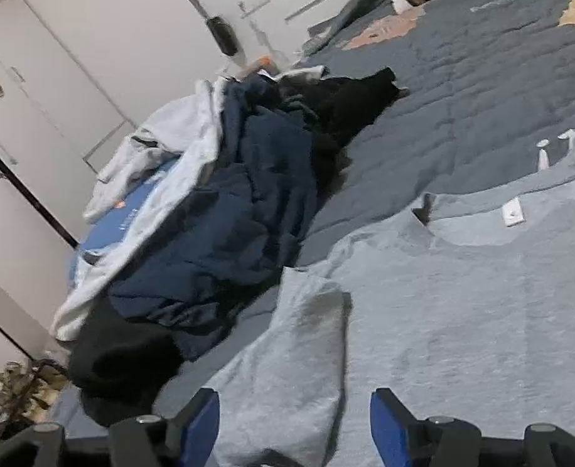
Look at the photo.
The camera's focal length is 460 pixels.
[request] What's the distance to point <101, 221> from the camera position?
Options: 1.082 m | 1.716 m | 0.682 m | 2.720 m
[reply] 1.082 m
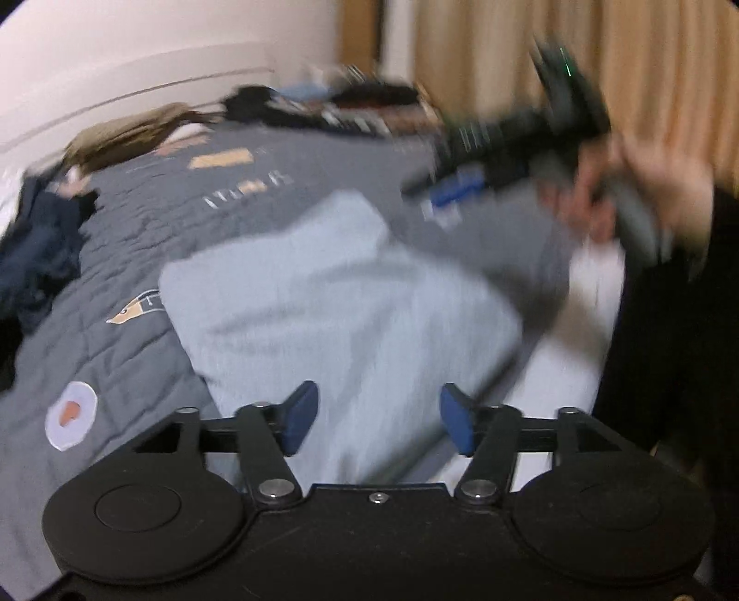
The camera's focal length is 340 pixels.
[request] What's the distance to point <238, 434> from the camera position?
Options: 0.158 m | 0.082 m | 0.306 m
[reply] 0.082 m
